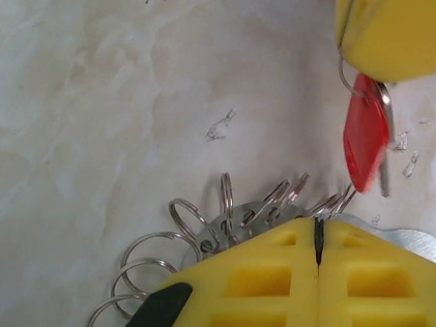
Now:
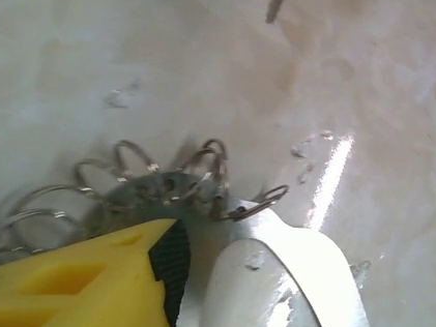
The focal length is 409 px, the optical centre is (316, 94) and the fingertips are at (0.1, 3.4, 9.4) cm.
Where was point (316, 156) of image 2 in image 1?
[418, 146]
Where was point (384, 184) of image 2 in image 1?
out of view
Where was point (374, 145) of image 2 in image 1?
out of view
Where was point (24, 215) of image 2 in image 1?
[133, 264]
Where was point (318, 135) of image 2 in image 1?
[416, 123]
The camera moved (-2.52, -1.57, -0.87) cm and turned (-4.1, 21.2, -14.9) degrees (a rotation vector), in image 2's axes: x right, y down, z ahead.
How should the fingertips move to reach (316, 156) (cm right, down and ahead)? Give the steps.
In image 1: (418, 146)
Lens distortion: small
With the camera's turn undone = (418, 146) rotated by (4.1, -21.2, 14.9) degrees = (253, 120)
Shift in x = 253 - 316 = -63 px
Pixels from centre = 253 - 316 = -63 px
Depth = (focal length * move right - pixels from centre * move ahead) / shift = (409 * (-2.52) - (-63) * (-0.87)) / (-63) = (-1030.68 - 54.81) / (-63) = -1085.49 / (-63) = 17.2 cm
Right of the camera = (x - centre x) * depth / focal length = (316 - 316) * 17.2 / 409 = 0.0 cm
Down from the camera = (y - centre y) * depth / focal length = (156 - 94) * 17.2 / 409 = 2.6 cm
From the fingertips = (right, down, depth) - fingertips = (0.0, 2.6, 17.2) - (0.1, 3.4, 9.4) = (-0.1, -0.8, 7.8) cm
Between the fingers? no
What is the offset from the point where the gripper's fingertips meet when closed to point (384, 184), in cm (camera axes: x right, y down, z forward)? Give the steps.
In image 1: out of view, so can't triangulate
Depth: about 18.7 cm
Right of the camera = (x - centre x) * depth / focal length = (384 - 316) * 18.7 / 409 = 3.1 cm
Down from the camera = (y - centre y) * depth / focal length = (184 - 94) * 18.7 / 409 = 4.1 cm
From the fingertips = (right, down, depth) - fingertips = (3.1, 4.1, 18.7) - (0.1, 3.4, 9.4) = (3.0, 0.7, 9.3) cm
Between the fingers? no
